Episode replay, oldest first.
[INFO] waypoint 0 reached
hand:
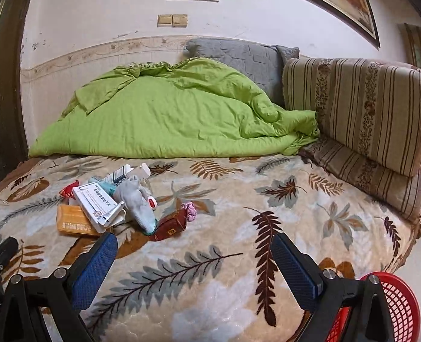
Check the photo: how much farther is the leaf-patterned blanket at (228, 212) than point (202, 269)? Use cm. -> About 13.6 centimeters.
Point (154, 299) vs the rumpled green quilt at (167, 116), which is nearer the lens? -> Point (154, 299) is in front.
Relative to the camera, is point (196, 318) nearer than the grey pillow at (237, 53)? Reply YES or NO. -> YES
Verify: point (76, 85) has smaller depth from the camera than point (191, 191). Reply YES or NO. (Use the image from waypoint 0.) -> NO
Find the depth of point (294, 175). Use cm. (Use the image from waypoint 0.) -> Roughly 52.5 centimeters from the viewpoint.
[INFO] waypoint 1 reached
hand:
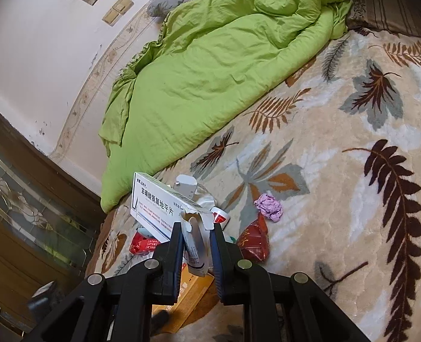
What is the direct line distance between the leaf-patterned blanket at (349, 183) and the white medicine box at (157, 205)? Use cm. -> ~19.7 centimeters
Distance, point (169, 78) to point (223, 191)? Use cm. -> That's roughly 46.9 centimeters.
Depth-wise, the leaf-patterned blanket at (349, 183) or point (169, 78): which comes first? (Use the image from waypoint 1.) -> the leaf-patterned blanket at (349, 183)
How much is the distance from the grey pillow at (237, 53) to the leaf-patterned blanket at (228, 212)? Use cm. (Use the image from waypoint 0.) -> I'd say 86.2 centimeters.
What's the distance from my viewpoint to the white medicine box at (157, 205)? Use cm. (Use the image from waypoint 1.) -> I'd estimate 15.1 centimeters.
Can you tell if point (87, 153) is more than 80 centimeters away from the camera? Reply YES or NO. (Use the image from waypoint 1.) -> YES
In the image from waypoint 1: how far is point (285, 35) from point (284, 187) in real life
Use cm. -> I'd say 47.7 centimeters.
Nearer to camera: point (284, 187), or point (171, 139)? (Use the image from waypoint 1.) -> Point (284, 187), by the look of it.
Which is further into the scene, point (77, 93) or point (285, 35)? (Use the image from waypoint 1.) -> That would be point (77, 93).
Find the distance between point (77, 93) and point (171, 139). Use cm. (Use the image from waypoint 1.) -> Around 78.4 centimeters, point to point.
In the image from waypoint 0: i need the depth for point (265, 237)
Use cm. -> Depth: 29.5 centimeters.
